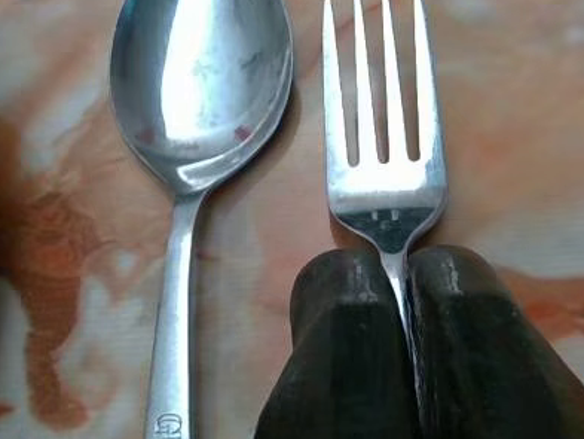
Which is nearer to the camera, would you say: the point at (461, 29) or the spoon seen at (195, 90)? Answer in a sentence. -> Between the point at (461, 29) and the spoon seen at (195, 90), the one closer to the camera is the spoon seen at (195, 90).
